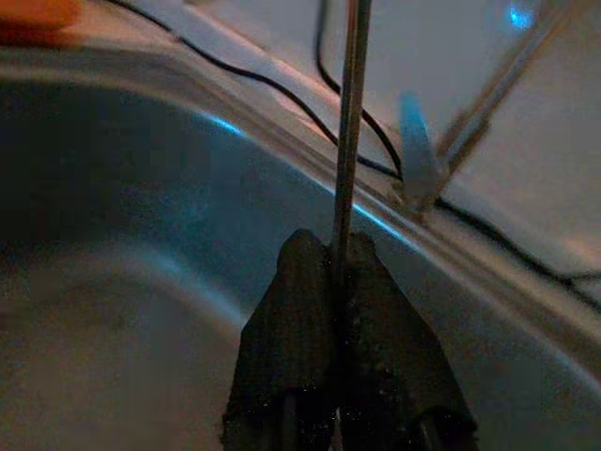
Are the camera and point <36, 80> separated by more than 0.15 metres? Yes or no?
yes
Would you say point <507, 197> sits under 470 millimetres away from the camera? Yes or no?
yes
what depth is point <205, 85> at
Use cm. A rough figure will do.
34 centimetres
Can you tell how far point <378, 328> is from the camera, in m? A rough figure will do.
0.06 metres
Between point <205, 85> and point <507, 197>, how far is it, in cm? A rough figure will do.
29 centimetres
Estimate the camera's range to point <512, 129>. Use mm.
307 millimetres
